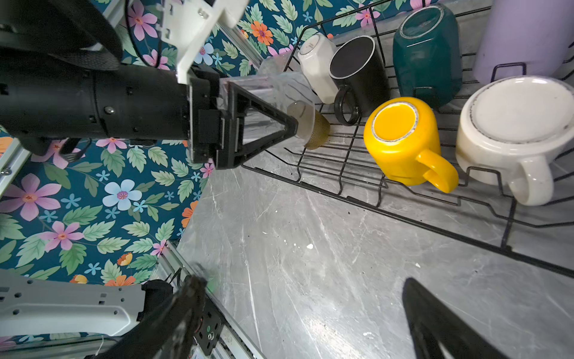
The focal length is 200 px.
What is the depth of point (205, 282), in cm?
51.0
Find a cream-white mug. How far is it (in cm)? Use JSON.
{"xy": [517, 116], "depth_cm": 18.5}
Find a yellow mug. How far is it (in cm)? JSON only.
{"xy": [401, 131], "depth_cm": 22.5}
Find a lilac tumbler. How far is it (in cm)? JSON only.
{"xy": [529, 31], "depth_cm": 21.0}
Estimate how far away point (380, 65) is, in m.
0.32
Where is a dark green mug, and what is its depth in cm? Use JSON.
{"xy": [425, 44], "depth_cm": 23.8}
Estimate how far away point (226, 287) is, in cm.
46.2
